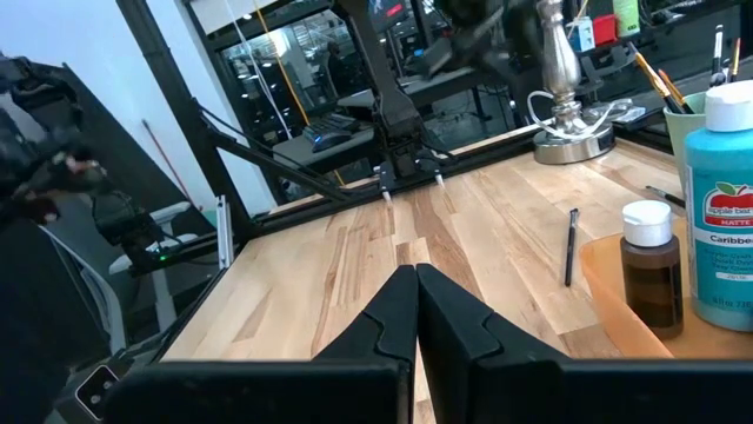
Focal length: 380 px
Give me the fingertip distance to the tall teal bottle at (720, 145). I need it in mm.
The distance from the fingertips to the tall teal bottle at (720, 145) is 220 millimeters.

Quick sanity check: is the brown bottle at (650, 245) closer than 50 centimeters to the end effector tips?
yes

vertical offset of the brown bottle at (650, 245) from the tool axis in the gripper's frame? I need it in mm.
The TCP, moving up or down in the tool frame to center on the brown bottle at (650, 245), needs to go 52 millimeters down.

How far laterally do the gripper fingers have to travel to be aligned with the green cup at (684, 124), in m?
The left/right gap between the gripper fingers and the green cup at (684, 124) measures 0.274 meters right.

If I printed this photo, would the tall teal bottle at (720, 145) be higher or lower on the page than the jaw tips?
In the photo, the tall teal bottle at (720, 145) appears higher than the jaw tips.

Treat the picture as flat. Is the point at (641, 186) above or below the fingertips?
In the picture, the point at (641, 186) is above the fingertips.

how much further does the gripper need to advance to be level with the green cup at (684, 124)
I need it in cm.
Along where the gripper points, the separation between its tips and the green cup at (684, 124) is 27.2 centimeters.

